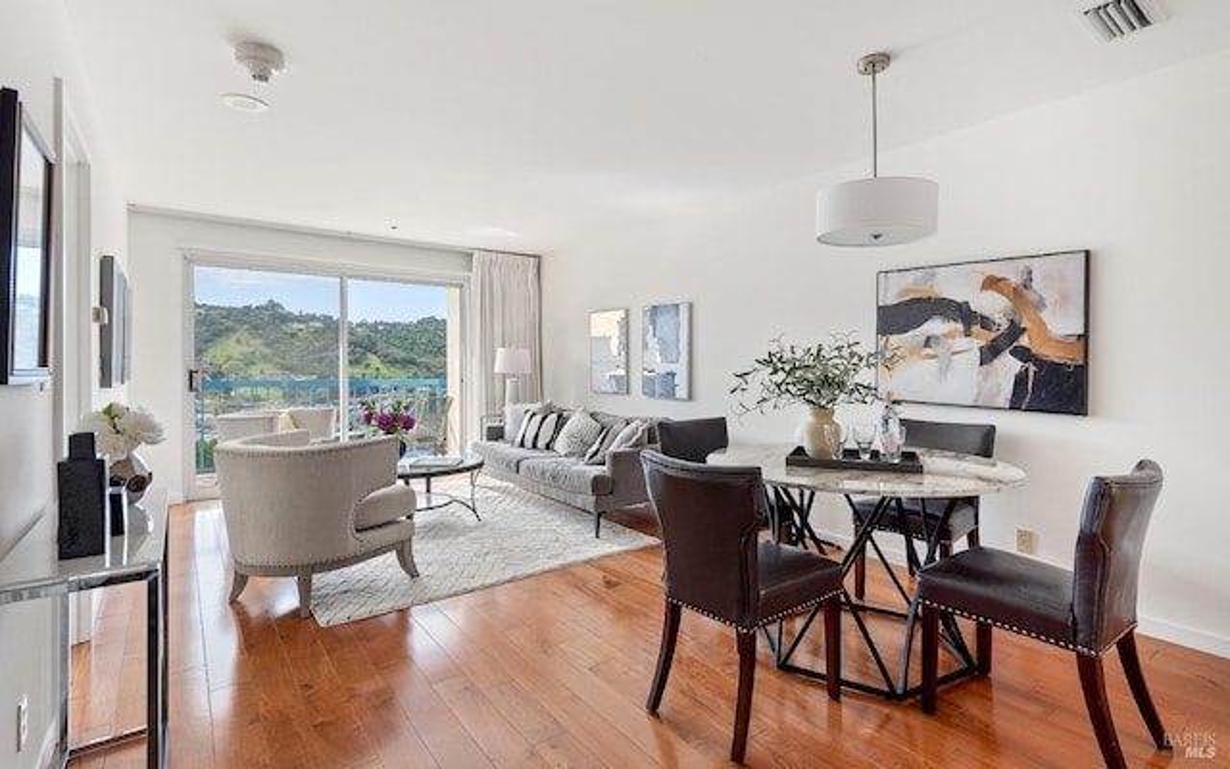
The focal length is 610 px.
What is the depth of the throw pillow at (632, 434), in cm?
467.2
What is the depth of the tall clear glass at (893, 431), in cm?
247.9
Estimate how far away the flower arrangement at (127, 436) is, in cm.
189.9
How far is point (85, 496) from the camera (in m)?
1.457
